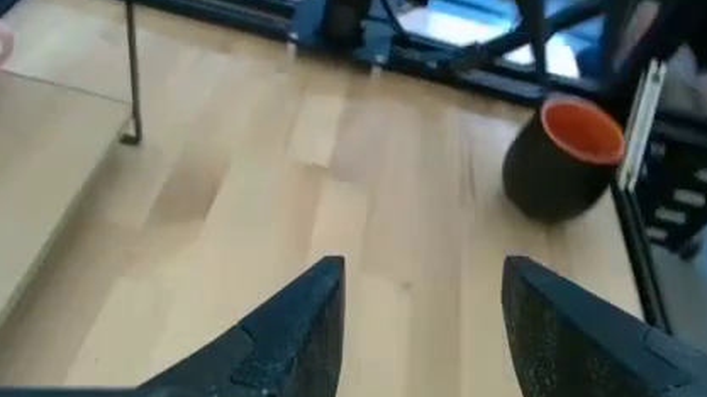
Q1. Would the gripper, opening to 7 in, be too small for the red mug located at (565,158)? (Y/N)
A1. N

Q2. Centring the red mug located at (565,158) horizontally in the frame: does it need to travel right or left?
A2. left

